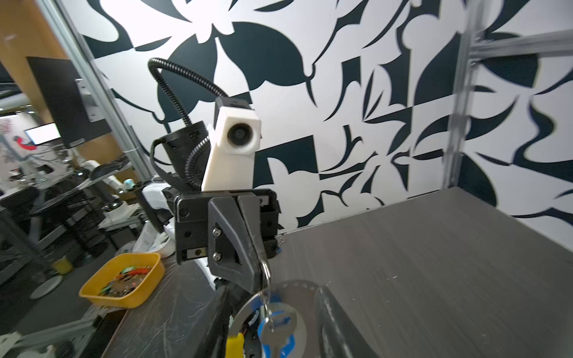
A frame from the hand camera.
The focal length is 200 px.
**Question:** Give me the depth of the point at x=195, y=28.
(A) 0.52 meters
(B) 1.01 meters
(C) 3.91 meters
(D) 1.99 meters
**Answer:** A

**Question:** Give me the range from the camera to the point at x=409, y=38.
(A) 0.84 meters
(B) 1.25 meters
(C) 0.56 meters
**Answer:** C

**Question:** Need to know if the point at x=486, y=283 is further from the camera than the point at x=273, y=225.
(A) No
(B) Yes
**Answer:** B

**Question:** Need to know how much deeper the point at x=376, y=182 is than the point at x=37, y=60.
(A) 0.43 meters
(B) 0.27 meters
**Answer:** B

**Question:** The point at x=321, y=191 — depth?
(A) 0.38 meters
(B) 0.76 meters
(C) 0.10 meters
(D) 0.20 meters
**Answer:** B

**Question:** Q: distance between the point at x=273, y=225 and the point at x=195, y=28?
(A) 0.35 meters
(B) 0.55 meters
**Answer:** B

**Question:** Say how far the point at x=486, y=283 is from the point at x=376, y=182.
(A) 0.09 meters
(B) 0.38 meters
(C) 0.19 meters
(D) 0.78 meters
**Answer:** B

